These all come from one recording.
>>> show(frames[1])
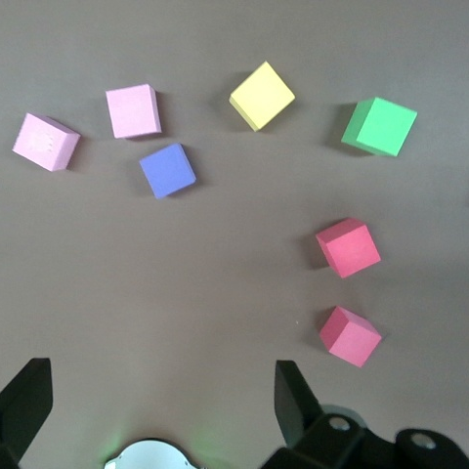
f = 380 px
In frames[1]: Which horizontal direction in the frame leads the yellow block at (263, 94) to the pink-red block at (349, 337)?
Right
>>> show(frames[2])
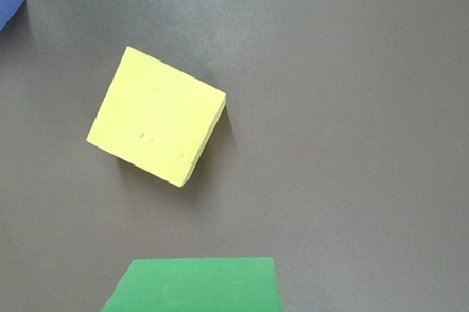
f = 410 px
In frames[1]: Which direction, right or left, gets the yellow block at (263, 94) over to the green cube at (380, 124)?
Right
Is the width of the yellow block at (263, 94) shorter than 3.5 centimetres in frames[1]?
No
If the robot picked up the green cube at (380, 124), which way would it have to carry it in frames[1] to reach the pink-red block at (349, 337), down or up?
Down
